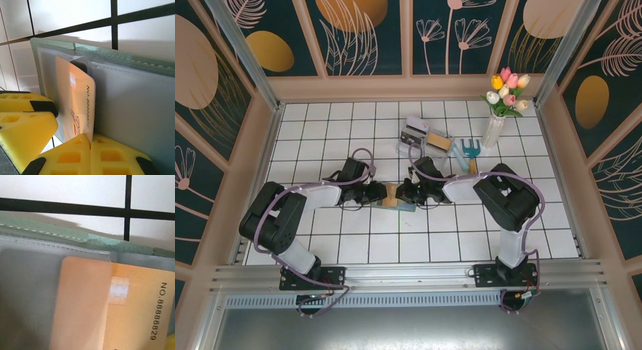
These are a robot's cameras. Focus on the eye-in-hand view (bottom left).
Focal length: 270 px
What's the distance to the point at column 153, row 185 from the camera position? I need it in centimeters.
13.8
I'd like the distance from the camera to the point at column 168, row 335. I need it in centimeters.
14.0
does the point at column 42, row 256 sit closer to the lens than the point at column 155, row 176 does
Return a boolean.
true
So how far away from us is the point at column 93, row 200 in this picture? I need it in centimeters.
11.2
